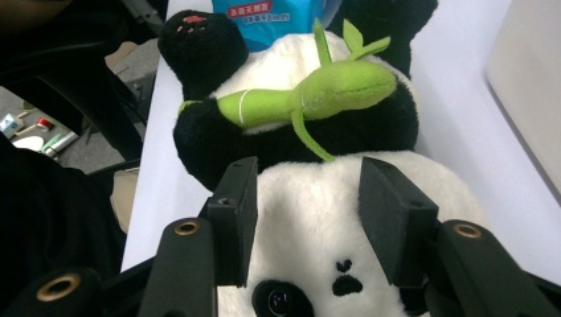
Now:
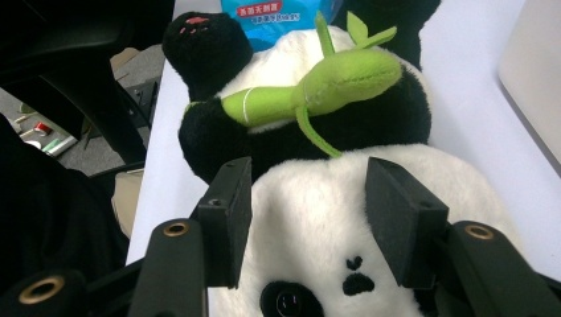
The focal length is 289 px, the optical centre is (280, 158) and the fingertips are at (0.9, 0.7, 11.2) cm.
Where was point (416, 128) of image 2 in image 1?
[405, 136]
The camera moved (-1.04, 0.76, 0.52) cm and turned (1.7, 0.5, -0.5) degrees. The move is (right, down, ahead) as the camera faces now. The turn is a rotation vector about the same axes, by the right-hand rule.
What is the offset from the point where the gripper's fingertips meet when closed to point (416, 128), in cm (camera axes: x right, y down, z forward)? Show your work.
Same point in image 1: (405, 136)
Lens distortion: small
Corrected for the turn = (405, 136) rotated by (-1.7, -0.5, 0.5) degrees = (402, 146)
Parallax in y = 146 - 128 = 18 px
Pixels from centre = 146 - 158 = -12 px
Depth = (focal length × move down - pixels from centre × move ahead) / parallax = (289 × 0.76 - (-12) × 0.52) / 18 = (219.64 - (-6.24)) / 18 = 225.88 / 18 = 12.5 cm
Right of the camera = (x - centre x) × depth / focal length = (416 - 280) × 12.5 / 289 = 5.9 cm
Down from the camera = (y - centre y) × depth / focal length = (128 - 158) × 12.5 / 289 = -1.3 cm
From the fingertips = (right, down, depth) - fingertips = (5.9, -1.3, 12.5) - (0.9, 0.7, 11.2) = (5.0, -2.0, 1.3) cm
If I closed now, would that point be between the fingertips? no
